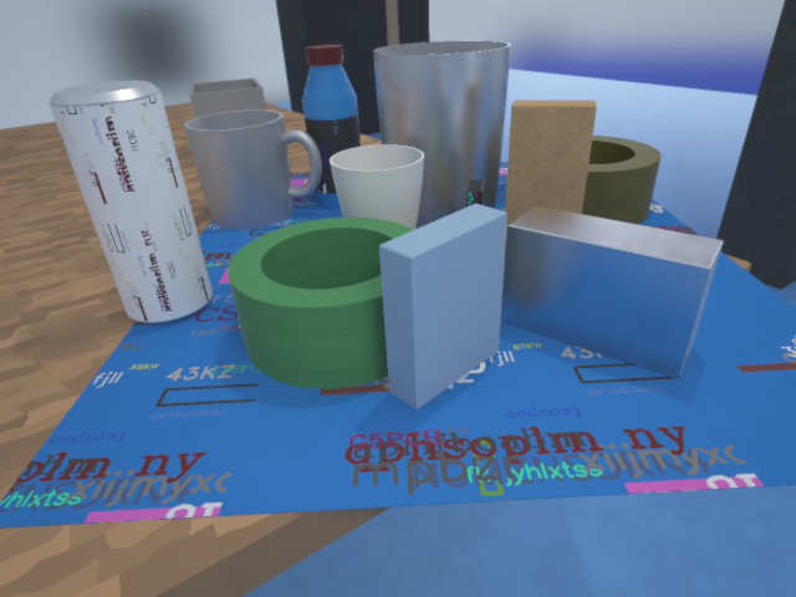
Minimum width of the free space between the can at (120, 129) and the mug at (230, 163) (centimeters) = 10
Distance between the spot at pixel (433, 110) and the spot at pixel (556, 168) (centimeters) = 9
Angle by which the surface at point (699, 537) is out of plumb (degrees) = 90
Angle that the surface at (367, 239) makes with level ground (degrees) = 90
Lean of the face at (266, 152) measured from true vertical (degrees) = 2
